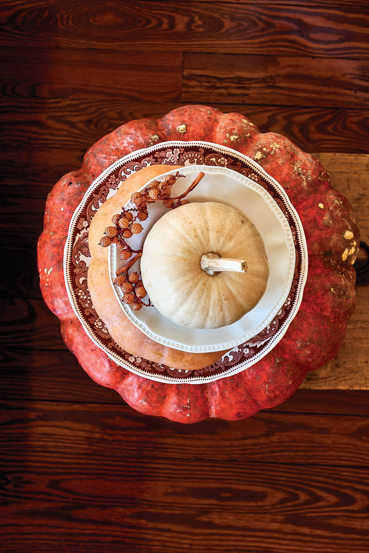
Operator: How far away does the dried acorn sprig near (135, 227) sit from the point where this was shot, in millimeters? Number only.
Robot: 497
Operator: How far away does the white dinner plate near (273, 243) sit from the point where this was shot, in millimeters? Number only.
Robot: 548
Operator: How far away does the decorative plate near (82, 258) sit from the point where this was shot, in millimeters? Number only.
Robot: 624
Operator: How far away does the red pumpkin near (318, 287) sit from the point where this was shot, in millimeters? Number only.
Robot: 616
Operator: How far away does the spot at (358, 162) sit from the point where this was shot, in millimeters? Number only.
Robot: 846
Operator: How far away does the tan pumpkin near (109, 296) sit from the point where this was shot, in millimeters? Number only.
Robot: 553
